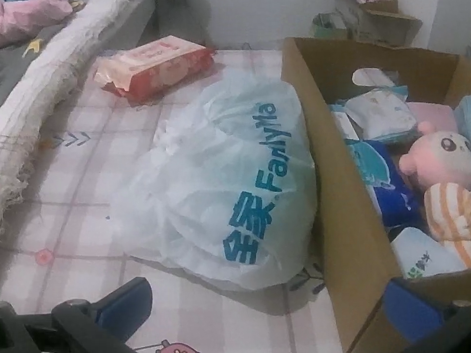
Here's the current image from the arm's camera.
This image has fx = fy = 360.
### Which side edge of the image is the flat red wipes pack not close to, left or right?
right

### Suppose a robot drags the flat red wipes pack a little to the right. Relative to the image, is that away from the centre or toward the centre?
toward the centre

